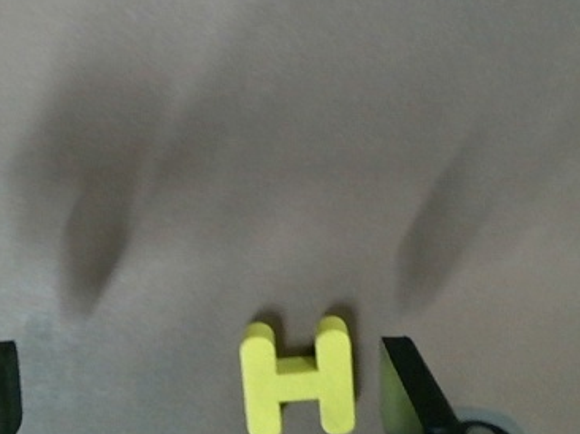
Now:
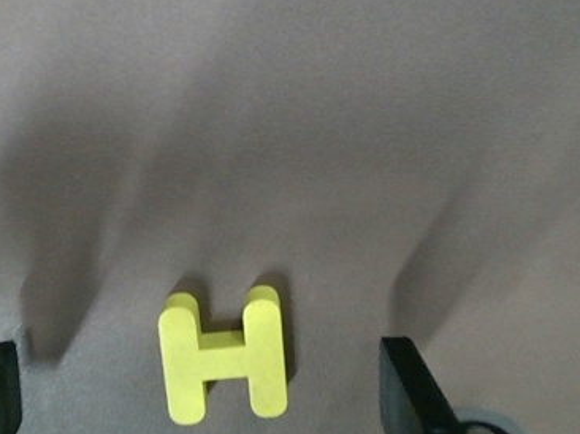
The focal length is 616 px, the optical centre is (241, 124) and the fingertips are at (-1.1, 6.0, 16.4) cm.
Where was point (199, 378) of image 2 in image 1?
[276, 400]
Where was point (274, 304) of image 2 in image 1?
[344, 335]
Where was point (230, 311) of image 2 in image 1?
[301, 338]
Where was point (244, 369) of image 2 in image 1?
[316, 392]
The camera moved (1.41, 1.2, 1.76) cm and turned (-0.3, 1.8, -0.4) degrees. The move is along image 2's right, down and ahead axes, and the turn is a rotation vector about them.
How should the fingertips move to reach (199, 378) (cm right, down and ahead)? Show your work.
In image 1: (276, 400)
Lens distortion: small
Without the rotation = (276, 400) rotated by (0.3, -1.8, 0.4) degrees = (255, 396)
Shift in x = 255 - 199 = 56 px
Pixels from centre = 255 - 241 = 14 px
Depth = (focal length * move right - pixels from centre * move ahead) / shift = (616 * 1.41 - 14 * 1.76) / 56 = (868.56 - 24.64) / 56 = 843.92 / 56 = 15.1 cm
Right of the camera = (x - centre x) * depth / focal length = (199 - 241) * 15.1 / 616 = -1.0 cm
Down from the camera = (y - centre y) * depth / focal length = (378 - 124) * 15.1 / 616 = 6.2 cm
Offset = (right, down, depth) - fingertips = (-1.0, 6.2, 15.1) - (-1.1, 6.0, 16.4) = (0.1, 0.2, -1.3) cm
Between the fingers? yes
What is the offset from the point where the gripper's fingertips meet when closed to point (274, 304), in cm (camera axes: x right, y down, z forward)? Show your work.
In image 1: (344, 335)
Lens distortion: small
Without the rotation = (344, 335) rotated by (0.3, -1.8, 0.4) degrees = (323, 331)
Shift in x = 323 - 274 = 49 px
Pixels from centre = 323 - 241 = 82 px
Depth = (focal length * move right - pixels from centre * move ahead) / shift = (616 * 1.41 - 82 * 1.76) / 49 = (868.56 - 144.32) / 49 = 724.24 / 49 = 14.8 cm
Right of the camera = (x - centre x) * depth / focal length = (274 - 241) * 14.8 / 616 = 0.8 cm
Down from the camera = (y - centre y) * depth / focal length = (304 - 124) * 14.8 / 616 = 4.3 cm
Offset = (right, down, depth) - fingertips = (0.8, 4.3, 14.8) - (-1.1, 6.0, 16.4) = (1.9, -1.7, -1.6) cm
Between the fingers? maybe
